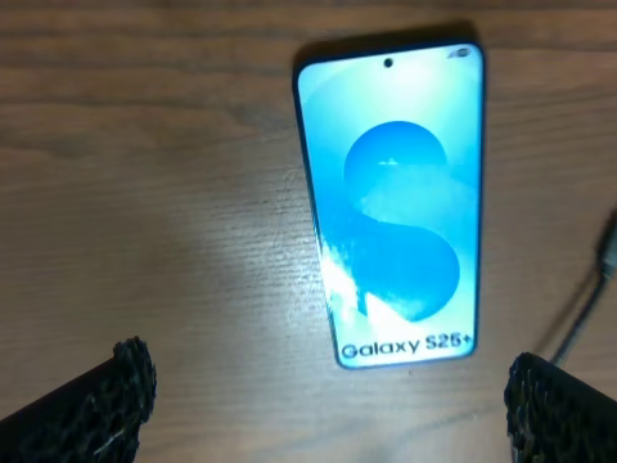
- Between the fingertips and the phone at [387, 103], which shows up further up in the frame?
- The phone at [387, 103].
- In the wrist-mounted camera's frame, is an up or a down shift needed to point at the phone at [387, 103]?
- Up.
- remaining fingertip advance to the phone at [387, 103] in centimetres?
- 10.3 centimeters.
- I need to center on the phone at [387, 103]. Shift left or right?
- Right.
